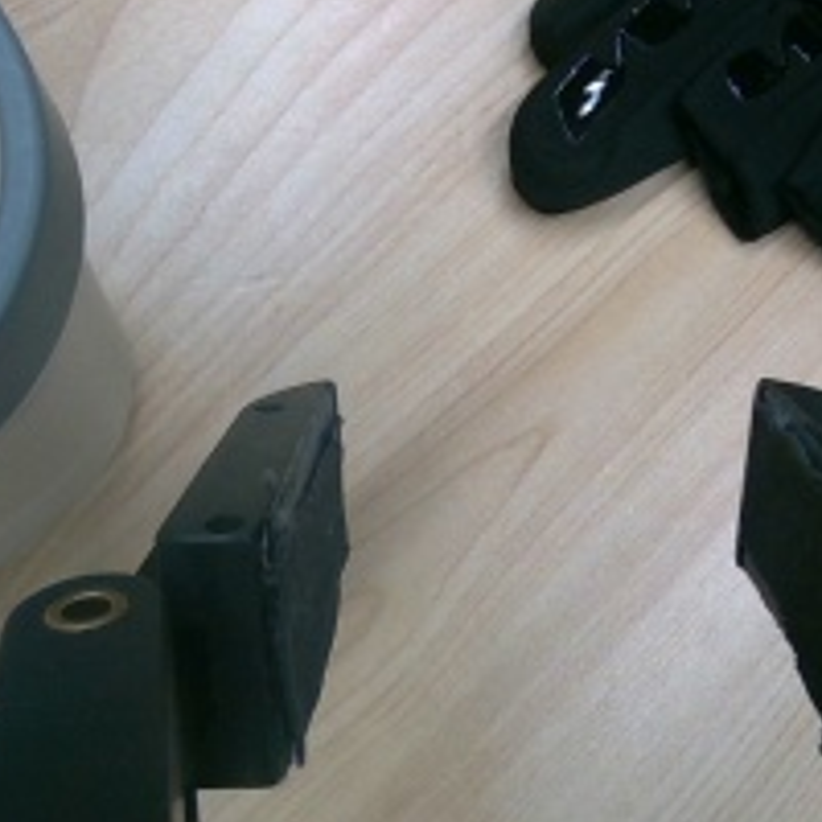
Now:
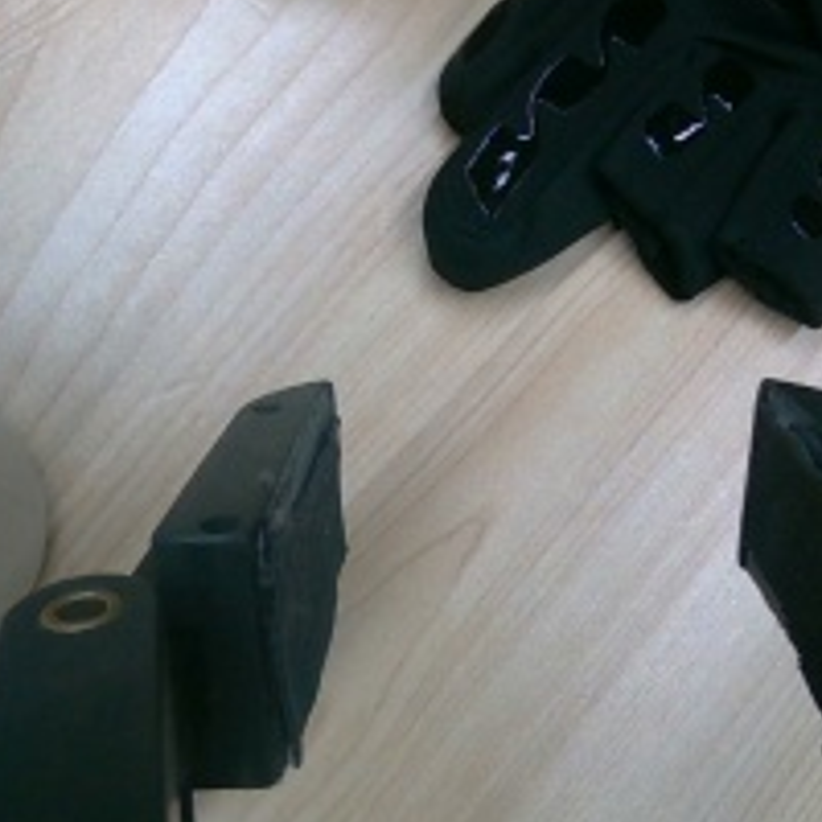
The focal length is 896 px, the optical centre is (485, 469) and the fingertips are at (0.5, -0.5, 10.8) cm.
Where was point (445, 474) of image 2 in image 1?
[513, 383]
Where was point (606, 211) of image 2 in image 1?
[683, 148]
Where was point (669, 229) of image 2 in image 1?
[742, 169]
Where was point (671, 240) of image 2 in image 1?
[743, 181]
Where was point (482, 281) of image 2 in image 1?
[560, 205]
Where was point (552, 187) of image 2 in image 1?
[634, 119]
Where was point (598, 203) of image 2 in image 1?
[676, 139]
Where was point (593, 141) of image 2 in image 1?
[676, 80]
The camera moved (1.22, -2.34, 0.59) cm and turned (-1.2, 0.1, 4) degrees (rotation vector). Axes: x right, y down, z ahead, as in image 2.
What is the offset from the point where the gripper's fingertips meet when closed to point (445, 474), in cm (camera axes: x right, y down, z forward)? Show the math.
In image 1: (513, 383)
Lens distortion: small
With the camera's turn undone = (513, 383) rotated by (1.2, -0.1, -4) degrees = (505, 362)
Parallax in y = 362 - 474 = -112 px
Pixels from centre = 362 - 469 = -107 px
Depth = (focal length · move down - pixels from centre · move ahead) / parallax = (896 · (-2.34) - (-107) · 0.59) / (-112) = (-2096.64 - (-63.13)) / (-112) = -2033.51 / (-112) = 18.2 cm
Right of the camera = (x - centre x) · depth / focal length = (445 - 485) · 18.2 / 896 = -0.8 cm
Down from the camera = (y - centre y) · depth / focal length = (474 - 469) · 18.2 / 896 = 0.1 cm
Offset = (right, down, depth) - fingertips = (-0.8, 0.1, 18.2) - (0.5, -0.5, 10.8) = (-1.3, 0.6, 7.4) cm
Is that point where the fingertips would close? no
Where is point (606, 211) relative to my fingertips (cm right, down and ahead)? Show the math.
In image 1: (683, 148)
Lens distortion: small
With the camera's turn undone = (683, 148) rotated by (1.2, -0.1, -4) degrees = (659, 114)
Parallax in y = 114 - 211 = -97 px
Pixels from centre = 114 - 469 = -355 px
Depth = (focal length · move down - pixels from centre · move ahead) / parallax = (896 · (-2.34) - (-355) · 0.59) / (-97) = (-2096.64 - (-209.45)) / (-97) = -1887.19 / (-97) = 19.5 cm
Right of the camera = (x - centre x) · depth / focal length = (606 - 485) · 19.5 / 896 = 2.6 cm
Down from the camera = (y - centre y) · depth / focal length = (211 - 469) · 19.5 / 896 = -5.6 cm
Offset = (right, down, depth) - fingertips = (2.6, -5.6, 19.5) - (0.5, -0.5, 10.8) = (2.1, -5.1, 8.7) cm
Is that point where the fingertips would close? no
